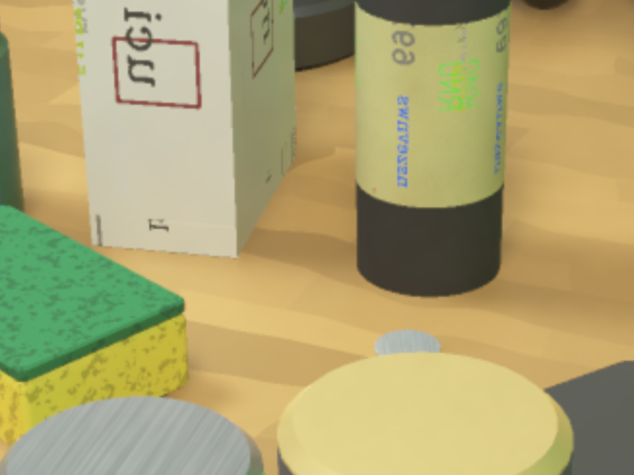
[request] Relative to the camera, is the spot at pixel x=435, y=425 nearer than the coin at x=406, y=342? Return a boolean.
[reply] True
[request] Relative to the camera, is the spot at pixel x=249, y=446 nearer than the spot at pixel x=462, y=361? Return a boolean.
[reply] False
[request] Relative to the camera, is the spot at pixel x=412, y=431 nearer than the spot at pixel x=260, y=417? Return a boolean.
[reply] True
